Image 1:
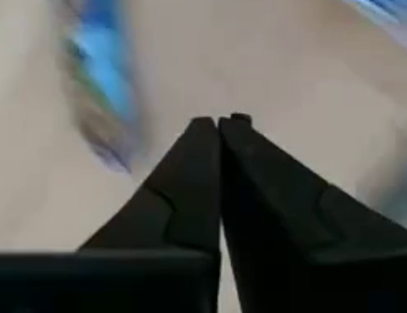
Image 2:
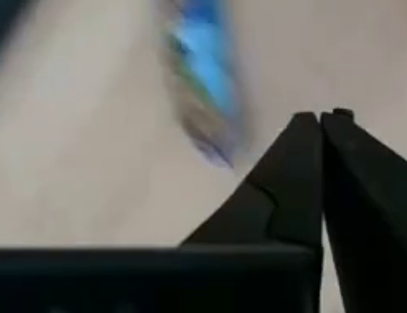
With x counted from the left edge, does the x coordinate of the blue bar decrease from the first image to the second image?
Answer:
no
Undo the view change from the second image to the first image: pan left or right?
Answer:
left
